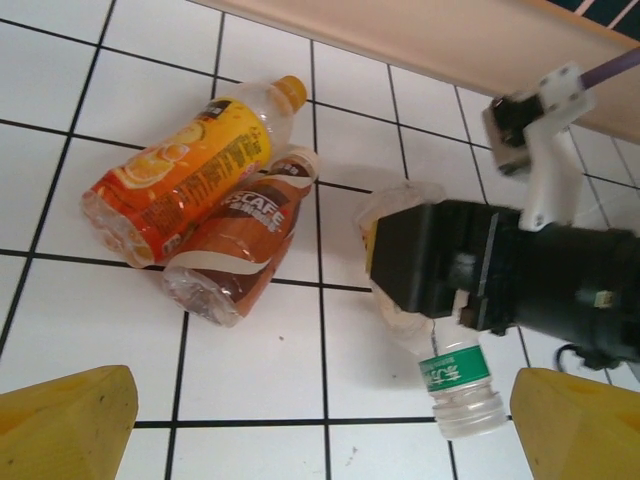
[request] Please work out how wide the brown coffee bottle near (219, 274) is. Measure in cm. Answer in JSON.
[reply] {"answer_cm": 5.4}
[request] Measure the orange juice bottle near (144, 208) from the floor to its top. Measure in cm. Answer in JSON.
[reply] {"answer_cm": 6.2}
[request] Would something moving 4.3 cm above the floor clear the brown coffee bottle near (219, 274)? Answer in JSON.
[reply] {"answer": false}
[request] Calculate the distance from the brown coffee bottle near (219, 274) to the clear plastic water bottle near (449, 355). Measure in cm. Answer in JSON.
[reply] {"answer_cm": 14.3}
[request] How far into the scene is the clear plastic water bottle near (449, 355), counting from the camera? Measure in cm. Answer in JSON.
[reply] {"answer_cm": 23.5}
